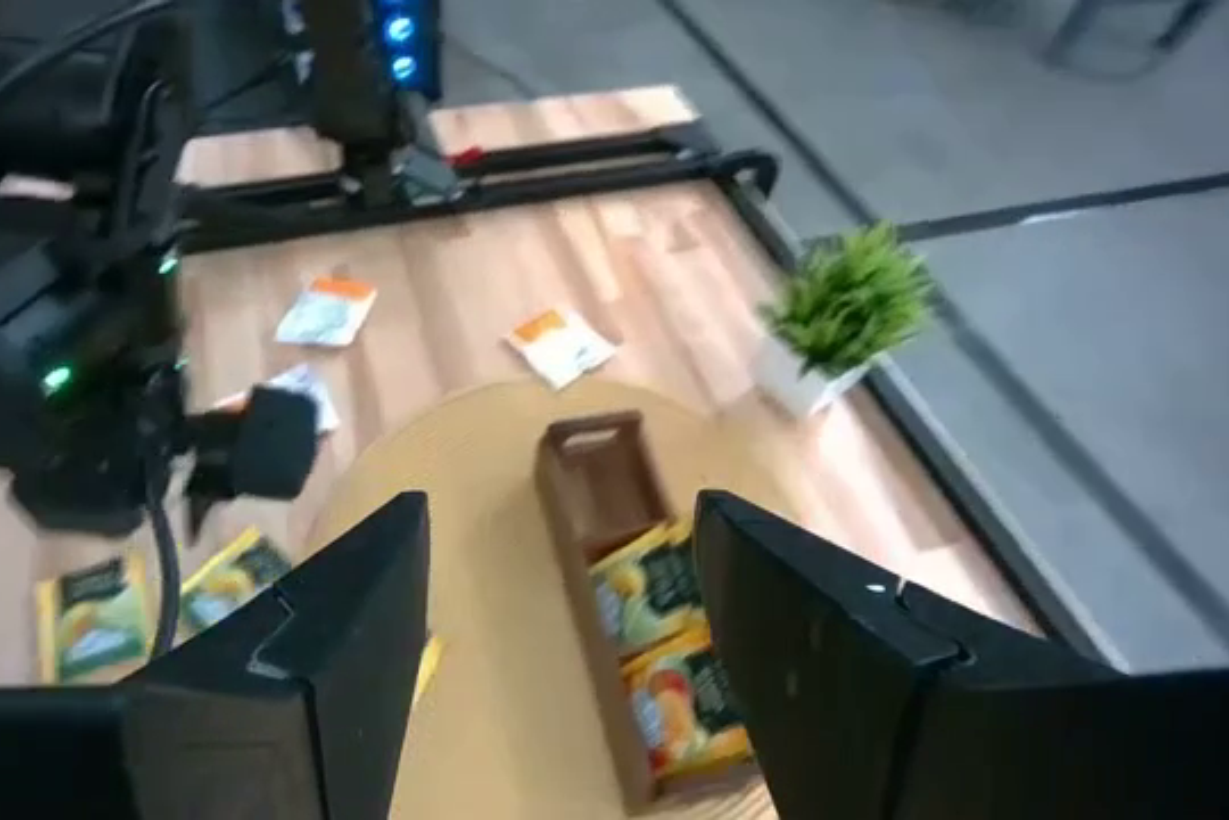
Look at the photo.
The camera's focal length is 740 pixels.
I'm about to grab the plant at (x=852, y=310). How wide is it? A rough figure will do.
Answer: 109 mm
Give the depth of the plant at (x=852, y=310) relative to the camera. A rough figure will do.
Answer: 521 mm
